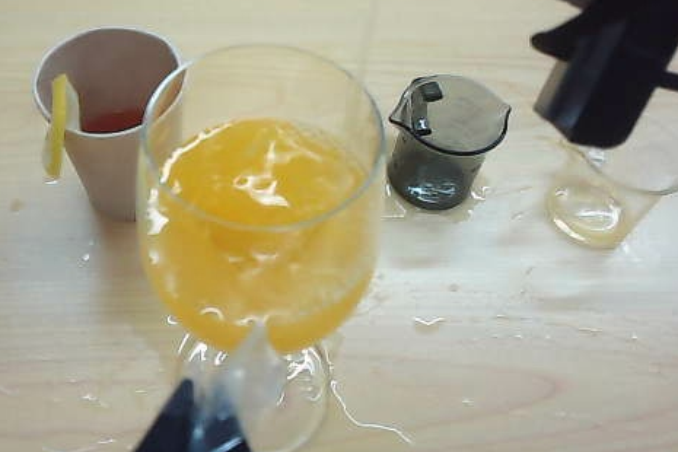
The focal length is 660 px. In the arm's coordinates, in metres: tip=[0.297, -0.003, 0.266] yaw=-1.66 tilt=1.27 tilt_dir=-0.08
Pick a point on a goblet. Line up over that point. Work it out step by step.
Goblet: pixel (260, 213)
Spot straight below the gripper: below the picture
Gap right in the picture: about 0.006 m
Gap up in the picture: about 0.082 m
Picture right, in the arm's axes = (cos(yaw), sin(yaw)) = (cos(-1.66), sin(-1.66)) = (-0.089, -0.996)
Picture up, in the arm's axes = (-sin(yaw), cos(yaw)) = (0.996, -0.089)
Move = gap right * picture right + gap up * picture up = 0.006 * (-0.089, -0.996) + 0.082 * (0.996, -0.089) = (0.081, -0.013) m
Goal = tip + move = (0.297, -0.003) + (0.081, -0.013) = (0.378, -0.016) m
Length of the move = sqrt(0.081^2 + (-0.013)^2) = 0.082 m
Lined up already (within 0.02 m)? 0.082 >= 0.02, so no
